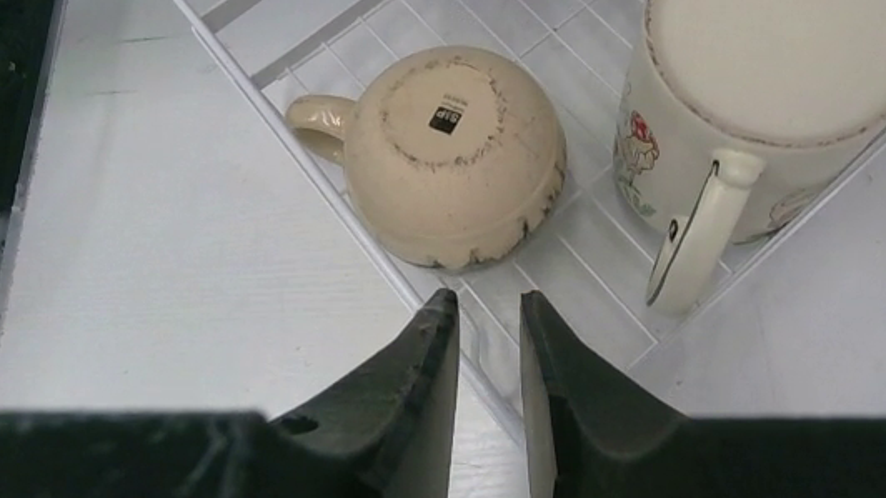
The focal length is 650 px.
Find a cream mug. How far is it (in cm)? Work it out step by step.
Location: (780, 49)
Edge pixels: (644, 15), (820, 190)
Span in pixels = sqrt((820 - 644)**2 + (190 - 15)**2) = 248 px
Physical span ~ 9.8 cm
Distance = focal length * physical span / span in pixels = 650 * 9.8 / 248 = 25.7 cm
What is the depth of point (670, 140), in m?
0.251
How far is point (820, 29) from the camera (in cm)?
23.8
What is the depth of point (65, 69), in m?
0.446
